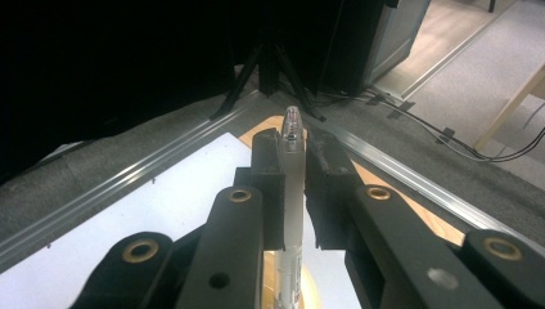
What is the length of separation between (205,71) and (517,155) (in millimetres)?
1519

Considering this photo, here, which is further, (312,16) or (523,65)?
(523,65)

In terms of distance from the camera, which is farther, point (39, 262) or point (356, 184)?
point (39, 262)

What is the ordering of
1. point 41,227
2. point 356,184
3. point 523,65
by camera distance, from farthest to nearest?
point 523,65
point 41,227
point 356,184

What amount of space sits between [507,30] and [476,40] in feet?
1.282

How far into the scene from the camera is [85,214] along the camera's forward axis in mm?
1082

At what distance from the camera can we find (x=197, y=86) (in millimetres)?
1313

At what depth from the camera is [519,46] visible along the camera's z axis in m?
2.062

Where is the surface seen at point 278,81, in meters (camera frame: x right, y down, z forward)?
(0.035, -0.406, 1.568)

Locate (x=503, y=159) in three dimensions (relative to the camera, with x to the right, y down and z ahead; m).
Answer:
(1.089, 0.022, 1.305)

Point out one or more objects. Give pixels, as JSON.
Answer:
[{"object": "translucent plastic pen", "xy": [291, 187]}]

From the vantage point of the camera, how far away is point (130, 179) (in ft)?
3.922

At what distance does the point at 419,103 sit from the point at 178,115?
4.366ft

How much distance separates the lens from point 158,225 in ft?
1.043

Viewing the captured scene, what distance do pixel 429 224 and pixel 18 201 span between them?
56.23 inches

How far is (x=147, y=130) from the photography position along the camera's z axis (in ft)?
4.551

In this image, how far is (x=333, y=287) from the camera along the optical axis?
0.277 m

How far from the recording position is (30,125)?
98.6cm
